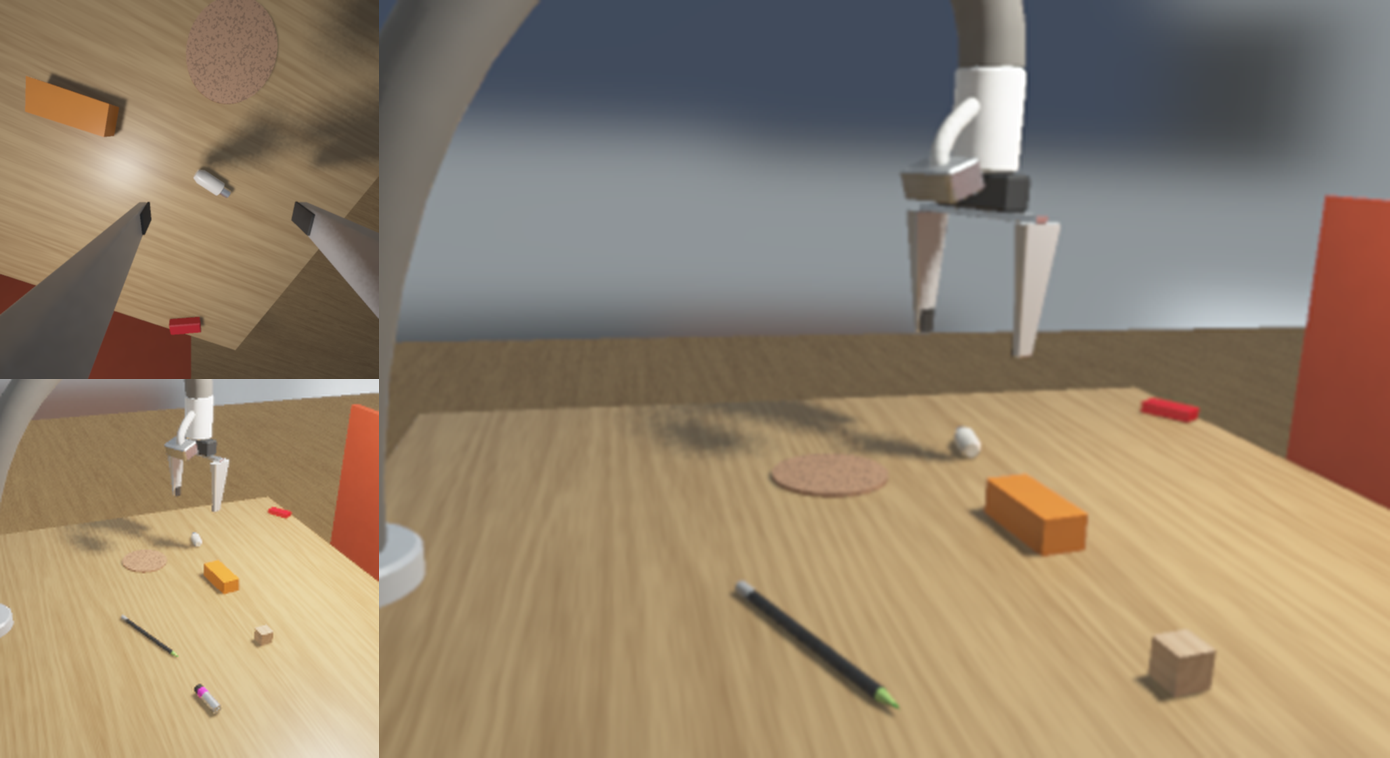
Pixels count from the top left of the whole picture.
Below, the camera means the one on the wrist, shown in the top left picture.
Need depth of the plug at (x=211, y=183) from the camera. A rough figure will do. 0.21 meters
Depth to pixel (x=336, y=306), please. A rough figure will do. 1.34 meters
In the actual world, pixel (x=363, y=36) is how far from the plug at (x=211, y=183)? A rough figure will do. 0.21 meters
How much distance separates the camera from the block at (x=70, y=108)? A rough figure will do. 0.18 meters
Estimate the distance from the camera to pixel (x=235, y=145). A rough figure will do. 0.21 meters
Kindly provide the distance between pixel (x=149, y=94) and the block at (x=70, y=108). A rough figure will do. 0.08 meters
How far would I have to move to get from pixel (x=36, y=36) to pixel (x=148, y=194) in a straight line? A rough figure will do. 0.20 meters
